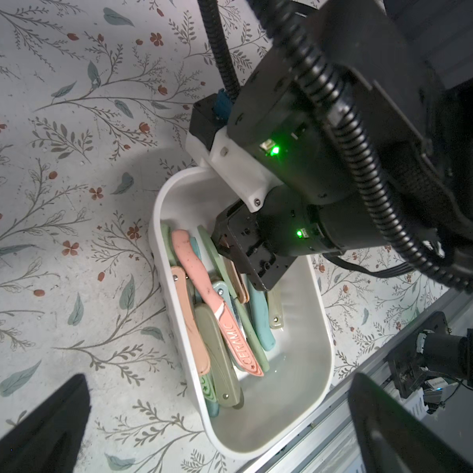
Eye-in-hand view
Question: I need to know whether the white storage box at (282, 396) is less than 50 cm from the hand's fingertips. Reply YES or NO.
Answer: YES

